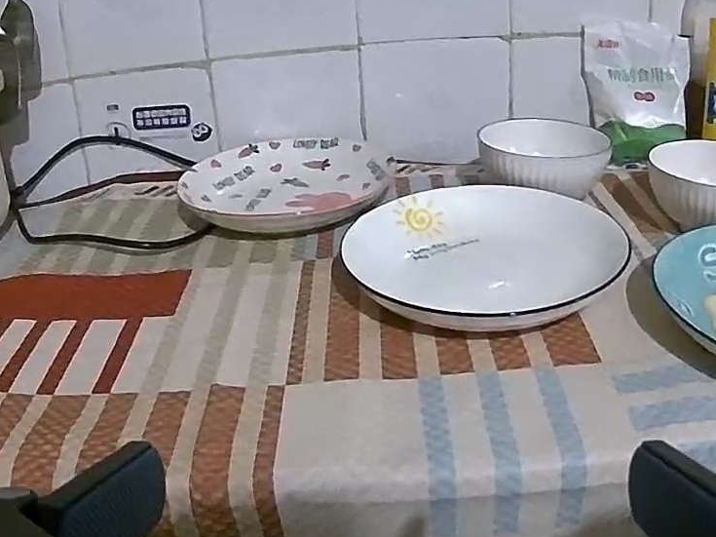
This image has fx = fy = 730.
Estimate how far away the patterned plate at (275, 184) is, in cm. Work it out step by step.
True size ~ 19.7 cm
Edges: (177, 185), (390, 185)
Size in pixels = 390 - 177 = 213 px
Distance = focal length * true size / size in pixels = 730 * 19.7 / 213 = 67.5 cm
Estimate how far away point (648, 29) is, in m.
0.686
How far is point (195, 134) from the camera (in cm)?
73.2
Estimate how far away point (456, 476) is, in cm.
35.4
